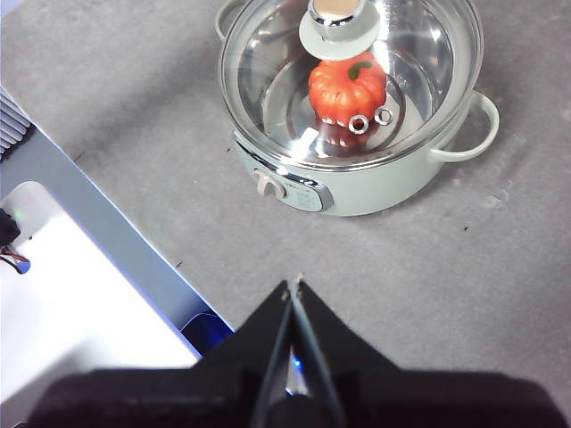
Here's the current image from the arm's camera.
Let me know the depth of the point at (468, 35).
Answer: Looks like 37 cm.
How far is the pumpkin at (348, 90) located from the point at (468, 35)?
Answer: approx 12 cm
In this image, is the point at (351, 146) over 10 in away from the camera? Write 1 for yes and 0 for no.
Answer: 1
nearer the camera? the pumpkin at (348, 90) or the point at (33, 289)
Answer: The nearer one is the pumpkin at (348, 90).
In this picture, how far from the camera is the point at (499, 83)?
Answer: It's about 49 cm away.
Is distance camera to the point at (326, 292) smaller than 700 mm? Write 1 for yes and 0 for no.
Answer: 1
